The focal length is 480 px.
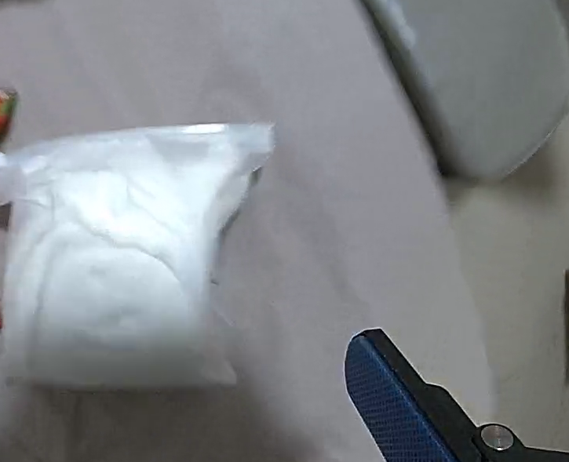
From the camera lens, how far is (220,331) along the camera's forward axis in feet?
0.79

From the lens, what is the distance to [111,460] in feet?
0.77

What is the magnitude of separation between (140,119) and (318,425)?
0.630 feet

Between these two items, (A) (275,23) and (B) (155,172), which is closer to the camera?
(B) (155,172)

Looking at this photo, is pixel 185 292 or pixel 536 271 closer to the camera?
pixel 185 292

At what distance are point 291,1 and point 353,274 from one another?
0.15 meters

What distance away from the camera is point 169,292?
0.19 m

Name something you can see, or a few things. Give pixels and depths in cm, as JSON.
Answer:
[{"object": "white bag", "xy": [125, 250], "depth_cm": 18.4}]

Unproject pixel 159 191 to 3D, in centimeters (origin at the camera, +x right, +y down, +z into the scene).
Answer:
(-5.1, -1.6, 19.3)

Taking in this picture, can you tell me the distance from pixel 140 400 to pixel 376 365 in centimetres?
16.6

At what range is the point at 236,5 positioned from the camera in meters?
0.23

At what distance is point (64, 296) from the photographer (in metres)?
0.18

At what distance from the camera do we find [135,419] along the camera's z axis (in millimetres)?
235

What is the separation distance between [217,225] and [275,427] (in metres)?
0.13

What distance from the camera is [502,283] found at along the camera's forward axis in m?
1.12

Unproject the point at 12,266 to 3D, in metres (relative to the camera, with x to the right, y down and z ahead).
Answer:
(-0.113, 0.017, 0.180)

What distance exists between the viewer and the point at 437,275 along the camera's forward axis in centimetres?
27.5

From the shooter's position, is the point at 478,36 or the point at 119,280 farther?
the point at 478,36
